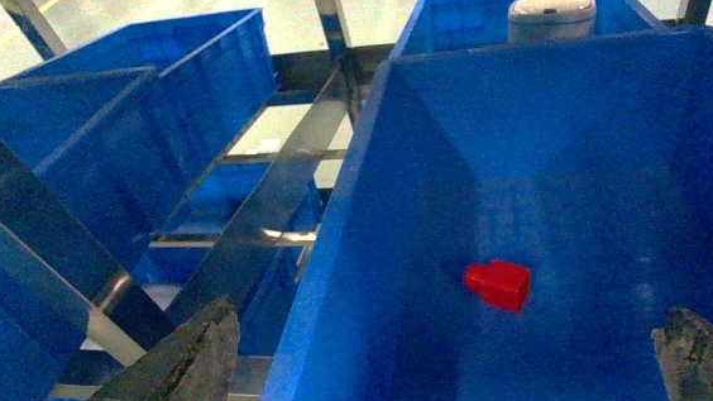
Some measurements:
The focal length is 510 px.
Forward gap along the tool axis between gripper tips and the small red plastic block at (501, 282)? Answer in a sentence.
Depth-wise, along the approach, the small red plastic block at (501, 282) lies in front of the fingers by 29.0 cm.
How far should the hand move laterally to line up with the small red plastic block at (501, 282)? Answer in a sentence.
The left/right displacement of the small red plastic block at (501, 282) relative to the tool tip is 7.9 cm right.
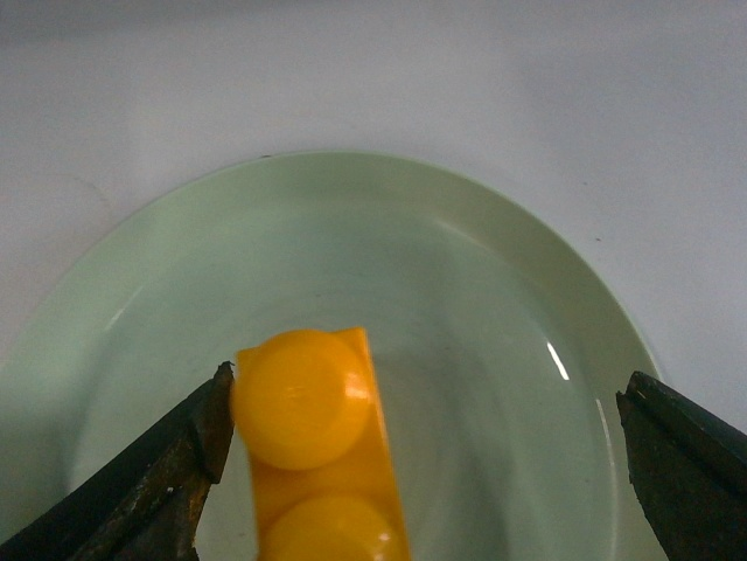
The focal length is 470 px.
Forward gap along the tool axis between gripper tips and the green plate at (504, 347)? Answer in a sentence.
Depth-wise, along the approach, the green plate at (504, 347) lies in front of the fingers by 4.4 cm.
How far should the hand move laterally to line up with the green plate at (504, 347)? Answer in a sentence.
The left/right displacement of the green plate at (504, 347) relative to the tool tip is 3.0 cm right.
